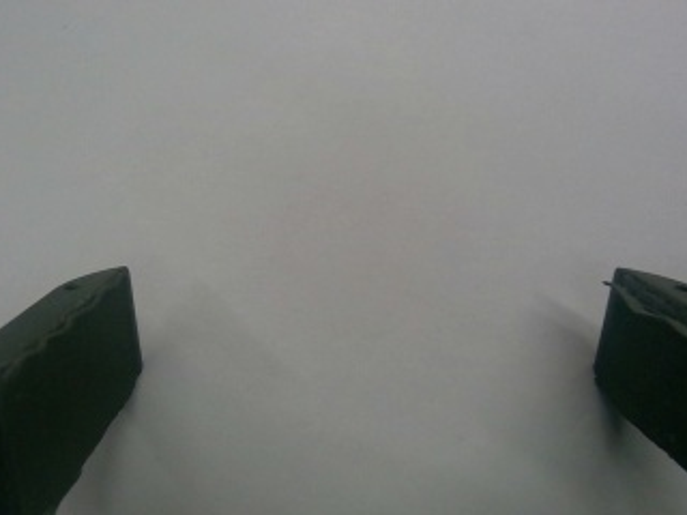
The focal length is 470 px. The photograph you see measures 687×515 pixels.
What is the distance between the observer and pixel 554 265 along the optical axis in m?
0.107

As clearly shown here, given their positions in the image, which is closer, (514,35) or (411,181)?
(411,181)

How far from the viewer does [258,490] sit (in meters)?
0.086

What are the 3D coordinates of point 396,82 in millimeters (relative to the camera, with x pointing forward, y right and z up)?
(129, 14, 48)

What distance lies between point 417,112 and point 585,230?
0.050 m

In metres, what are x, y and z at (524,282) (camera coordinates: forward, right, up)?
(0.104, 0.040, -0.005)

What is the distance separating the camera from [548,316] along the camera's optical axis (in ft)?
0.334

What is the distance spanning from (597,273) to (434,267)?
0.119ft

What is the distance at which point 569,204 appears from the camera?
11.2 centimetres

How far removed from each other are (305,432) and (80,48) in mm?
124

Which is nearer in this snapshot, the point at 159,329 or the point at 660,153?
the point at 159,329

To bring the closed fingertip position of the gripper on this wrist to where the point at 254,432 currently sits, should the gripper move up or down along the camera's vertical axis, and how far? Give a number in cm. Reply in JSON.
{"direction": "down", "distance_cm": 2.8}

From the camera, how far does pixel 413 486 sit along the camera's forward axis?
87mm

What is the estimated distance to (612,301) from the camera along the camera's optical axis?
0.079m

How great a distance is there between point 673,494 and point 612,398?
0.018 metres

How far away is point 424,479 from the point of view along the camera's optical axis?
0.088 meters

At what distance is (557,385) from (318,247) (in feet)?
0.189

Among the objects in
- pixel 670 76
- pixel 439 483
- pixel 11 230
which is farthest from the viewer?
pixel 670 76

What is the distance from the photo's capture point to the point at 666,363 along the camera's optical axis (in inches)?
2.70

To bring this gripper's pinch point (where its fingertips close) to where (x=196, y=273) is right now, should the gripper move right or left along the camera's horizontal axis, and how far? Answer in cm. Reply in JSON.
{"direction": "left", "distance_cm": 3.8}

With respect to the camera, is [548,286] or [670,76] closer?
[548,286]

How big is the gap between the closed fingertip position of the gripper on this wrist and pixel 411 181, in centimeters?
2.8

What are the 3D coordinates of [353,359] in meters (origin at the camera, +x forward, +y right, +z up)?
(0.097, 0.002, -0.021)

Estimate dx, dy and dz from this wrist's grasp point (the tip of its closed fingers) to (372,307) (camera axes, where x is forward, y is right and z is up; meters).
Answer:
(-0.011, 0.002, -0.005)

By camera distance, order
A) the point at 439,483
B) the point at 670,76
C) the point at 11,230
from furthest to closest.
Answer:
the point at 670,76 > the point at 11,230 > the point at 439,483

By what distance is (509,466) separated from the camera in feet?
0.292

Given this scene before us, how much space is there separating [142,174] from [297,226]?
42mm
